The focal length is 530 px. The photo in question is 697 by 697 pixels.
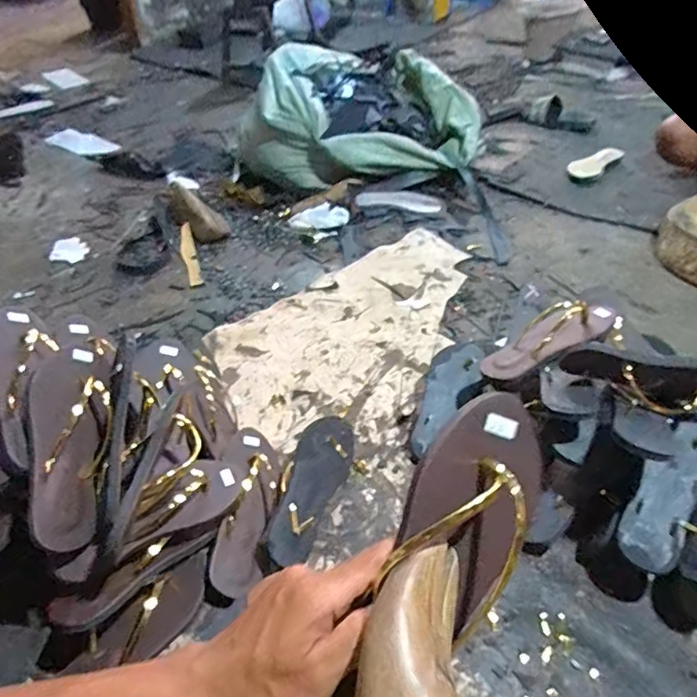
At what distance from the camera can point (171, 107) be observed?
6.834 feet

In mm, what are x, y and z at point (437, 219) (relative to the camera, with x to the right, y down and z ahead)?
(223, -324, 1320)

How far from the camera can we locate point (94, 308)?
3.611 feet

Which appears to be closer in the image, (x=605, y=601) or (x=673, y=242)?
(x=605, y=601)

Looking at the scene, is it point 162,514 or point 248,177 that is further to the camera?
point 248,177

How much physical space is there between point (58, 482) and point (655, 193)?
1.47 meters

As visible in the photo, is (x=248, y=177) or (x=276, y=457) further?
(x=248, y=177)

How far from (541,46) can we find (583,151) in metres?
1.07

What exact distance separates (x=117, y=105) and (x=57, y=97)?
0.36m

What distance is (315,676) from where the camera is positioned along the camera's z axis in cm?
29.3

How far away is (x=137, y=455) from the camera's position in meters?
0.65

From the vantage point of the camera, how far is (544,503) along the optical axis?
2.347 ft

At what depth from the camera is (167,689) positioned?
0.990 feet

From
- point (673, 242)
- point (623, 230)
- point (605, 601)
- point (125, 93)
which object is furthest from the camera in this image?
point (125, 93)

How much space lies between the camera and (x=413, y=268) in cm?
117.5

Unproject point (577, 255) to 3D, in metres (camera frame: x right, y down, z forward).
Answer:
(0.526, -0.214, 1.210)

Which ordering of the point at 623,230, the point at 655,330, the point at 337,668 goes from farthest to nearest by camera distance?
the point at 623,230, the point at 655,330, the point at 337,668

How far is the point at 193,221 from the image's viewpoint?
4.102 feet

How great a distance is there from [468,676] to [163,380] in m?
0.53

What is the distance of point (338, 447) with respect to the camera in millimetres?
789

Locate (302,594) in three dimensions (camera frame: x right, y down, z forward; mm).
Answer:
(-28, 148, 317)

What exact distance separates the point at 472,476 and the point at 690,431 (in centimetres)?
51.3

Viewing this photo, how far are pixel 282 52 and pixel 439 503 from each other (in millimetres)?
1469
